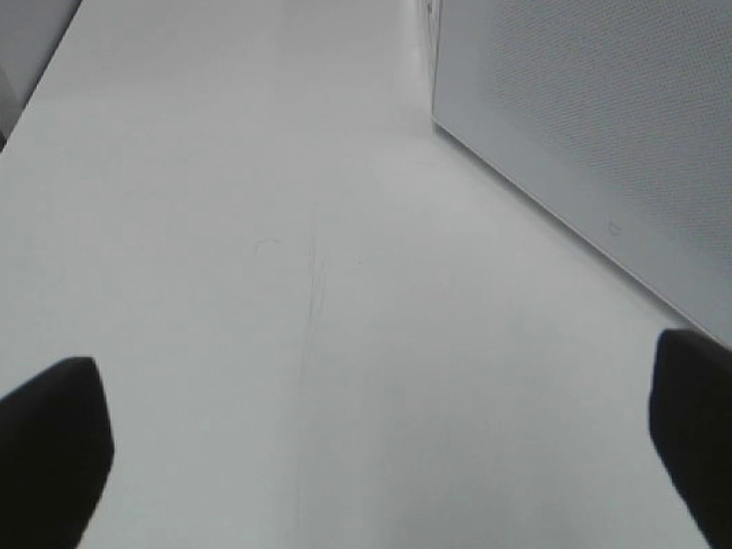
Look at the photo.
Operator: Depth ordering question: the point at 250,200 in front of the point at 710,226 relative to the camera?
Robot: No.
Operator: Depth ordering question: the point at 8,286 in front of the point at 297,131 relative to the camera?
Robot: Yes.
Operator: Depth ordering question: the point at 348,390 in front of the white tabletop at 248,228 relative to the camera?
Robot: Yes.
